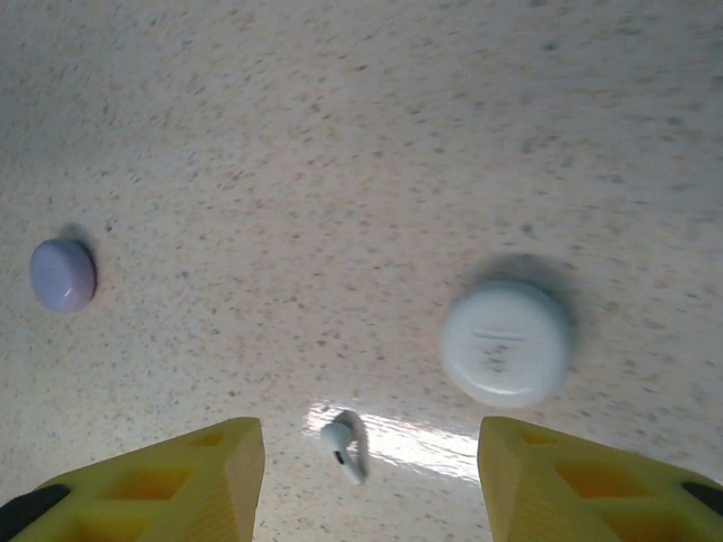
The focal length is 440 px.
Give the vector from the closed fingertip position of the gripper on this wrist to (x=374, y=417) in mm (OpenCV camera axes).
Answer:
(4, 34, 120)

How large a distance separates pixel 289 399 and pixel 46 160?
9.59 inches

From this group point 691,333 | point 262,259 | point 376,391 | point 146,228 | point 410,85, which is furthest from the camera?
point 146,228

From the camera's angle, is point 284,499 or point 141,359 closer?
point 284,499

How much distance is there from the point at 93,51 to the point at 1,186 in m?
0.143

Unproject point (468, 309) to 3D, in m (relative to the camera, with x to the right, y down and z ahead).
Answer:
(0.040, 0.013, 0.169)

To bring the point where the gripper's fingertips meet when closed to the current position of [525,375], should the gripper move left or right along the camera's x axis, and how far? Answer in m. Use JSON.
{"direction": "right", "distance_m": 0.058}

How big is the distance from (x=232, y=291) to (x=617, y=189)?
0.189 meters

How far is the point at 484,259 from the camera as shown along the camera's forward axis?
7.17 inches

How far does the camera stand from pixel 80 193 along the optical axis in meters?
0.292

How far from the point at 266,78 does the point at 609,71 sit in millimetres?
152

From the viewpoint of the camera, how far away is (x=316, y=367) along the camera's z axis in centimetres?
22.4

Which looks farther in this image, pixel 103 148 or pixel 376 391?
pixel 103 148

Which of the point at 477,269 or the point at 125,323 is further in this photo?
the point at 125,323

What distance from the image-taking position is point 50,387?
1.096 feet

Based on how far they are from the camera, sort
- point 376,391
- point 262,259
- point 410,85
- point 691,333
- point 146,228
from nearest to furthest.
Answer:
point 691,333, point 410,85, point 376,391, point 262,259, point 146,228

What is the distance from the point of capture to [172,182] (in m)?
0.254

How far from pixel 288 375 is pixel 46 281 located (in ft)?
0.601

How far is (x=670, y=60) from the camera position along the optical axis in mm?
148

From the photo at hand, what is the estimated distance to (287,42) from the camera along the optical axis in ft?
0.693

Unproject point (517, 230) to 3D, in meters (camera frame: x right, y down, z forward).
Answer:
(0.061, -0.018, 0.175)

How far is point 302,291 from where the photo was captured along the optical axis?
22.3cm

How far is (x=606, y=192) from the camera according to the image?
0.160m

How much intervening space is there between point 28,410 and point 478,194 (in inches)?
15.20

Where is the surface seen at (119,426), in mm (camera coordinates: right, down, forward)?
(-168, 104, 302)

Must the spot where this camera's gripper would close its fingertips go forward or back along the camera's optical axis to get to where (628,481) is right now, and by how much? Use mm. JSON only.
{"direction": "back", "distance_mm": 27}

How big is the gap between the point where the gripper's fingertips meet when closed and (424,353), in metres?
0.108
